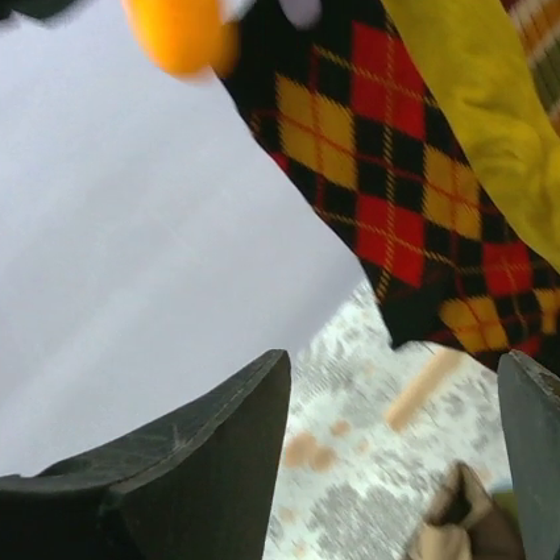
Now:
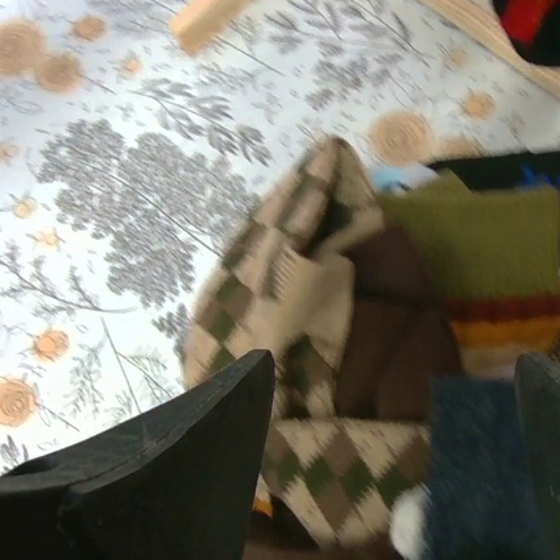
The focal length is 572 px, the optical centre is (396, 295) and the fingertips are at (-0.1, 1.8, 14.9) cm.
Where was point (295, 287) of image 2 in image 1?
[432, 549]
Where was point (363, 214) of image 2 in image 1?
[477, 503]
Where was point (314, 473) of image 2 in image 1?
out of view
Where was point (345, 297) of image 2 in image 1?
[465, 553]
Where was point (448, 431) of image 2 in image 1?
out of view
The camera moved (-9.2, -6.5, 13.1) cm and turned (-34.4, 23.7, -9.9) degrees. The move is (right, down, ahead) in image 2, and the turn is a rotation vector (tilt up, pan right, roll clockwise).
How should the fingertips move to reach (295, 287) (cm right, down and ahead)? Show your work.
Same point in image 1: (432, 549)
Lens distortion: small
Without the rotation = (432, 549) rotated by (34.4, -23.7, 9.9) degrees = (172, 171)
Parallax in x = 172 - 295 = -123 px
Pixels from centre = 172 - 396 = -224 px
Depth = (focal length × move right - pixels from centre × move ahead) / parallax = (572 × (-9.2) - (-224) × 13.1) / (-123) = (-5262.4 - (-2934.4)) / (-123) = -2328 / (-123) = 18.9 cm
Right of the camera = (x - centre x) × depth / focal length = (295 - 396) × 18.9 / 572 = -3.3 cm
Down from the camera = (y - centre y) × depth / focal length = (287 - 295) × 18.9 / 572 = -0.3 cm
From the fingertips = (right, down, depth) - fingertips = (-3.3, -0.3, 18.9) - (-0.1, 1.8, 14.9) = (-3.2, -2.1, 4.0) cm
Is that point where the fingertips would close? no
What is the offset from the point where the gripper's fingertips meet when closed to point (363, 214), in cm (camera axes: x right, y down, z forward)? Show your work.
Same point in image 1: (477, 503)
Lens distortion: small
Without the rotation = (477, 503) rotated by (34.4, -23.7, 9.9) degrees = (224, 135)
Parallax in x = 224 - 363 = -139 px
Pixels from centre = 224 - 396 = -172 px
Depth = (focal length × move right - pixels from centre × move ahead) / parallax = (572 × (-9.2) - (-172) × 13.1) / (-139) = (-5262.4 - (-2253.2)) / (-139) = -3009.2 / (-139) = 21.6 cm
Right of the camera = (x - centre x) × depth / focal length = (363 - 396) × 21.6 / 572 = -1.2 cm
Down from the camera = (y - centre y) × depth / focal length = (214 - 295) × 21.6 / 572 = -3.1 cm
From the fingertips = (right, down, depth) - fingertips = (-1.2, -3.1, 21.6) - (-0.1, 1.8, 14.9) = (-1.1, -4.9, 6.7) cm
Is that point where the fingertips would close? no
